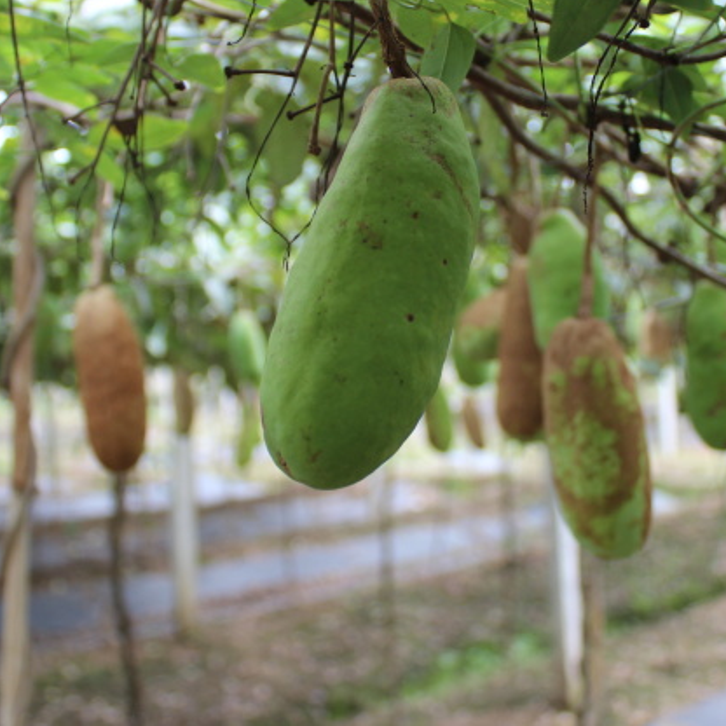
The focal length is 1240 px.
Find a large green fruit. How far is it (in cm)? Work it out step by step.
Pixel: (372, 290)
Opposite edges: (313, 486), (435, 81)
Size in the image = √((435 − 313)² + (486 − 81)²) = 423 px
Actual size ≈ 16.3 cm
Depth = focal length × actual size ÷ size in the image = 1240 × 16.3 ÷ 423 = 47.8 cm
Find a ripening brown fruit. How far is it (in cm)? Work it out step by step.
Pixel: (110, 377)
Opposite edges: (96, 287), (123, 470)
Size in the image = √((123 − 96)² + (470 − 287)²) = 185 px
Actual size ≈ 14.1 cm
Depth = focal length × actual size ÷ size in the image = 1240 × 14.1 ÷ 185 = 94.5 cm
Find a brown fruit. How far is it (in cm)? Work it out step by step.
Pixel: (597, 438)
Opposite edges: (575, 318), (616, 557)
Size in the image = √((616 − 575)² + (557 − 318)²) = 242 px
Actual size ≈ 14.2 cm
Depth = focal length × actual size ÷ size in the image = 1240 × 14.2 ÷ 242 = 72.8 cm
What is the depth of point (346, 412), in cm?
46.0
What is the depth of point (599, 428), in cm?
71.3
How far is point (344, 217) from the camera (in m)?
0.483
